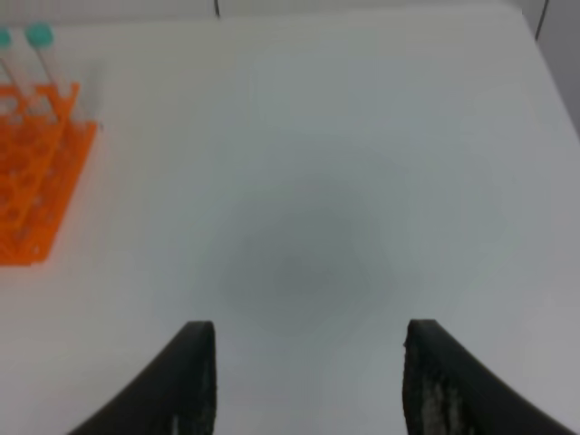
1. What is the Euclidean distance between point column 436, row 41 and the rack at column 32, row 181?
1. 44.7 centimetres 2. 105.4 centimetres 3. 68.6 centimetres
1
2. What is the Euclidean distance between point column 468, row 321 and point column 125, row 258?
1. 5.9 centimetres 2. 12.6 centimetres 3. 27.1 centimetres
3
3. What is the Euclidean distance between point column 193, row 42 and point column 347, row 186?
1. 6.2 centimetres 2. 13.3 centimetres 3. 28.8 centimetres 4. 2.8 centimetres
3
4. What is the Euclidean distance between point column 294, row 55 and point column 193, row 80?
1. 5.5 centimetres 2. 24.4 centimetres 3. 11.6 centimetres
3
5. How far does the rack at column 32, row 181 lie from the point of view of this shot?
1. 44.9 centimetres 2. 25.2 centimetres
1
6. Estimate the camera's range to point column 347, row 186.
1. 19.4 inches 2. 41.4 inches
1
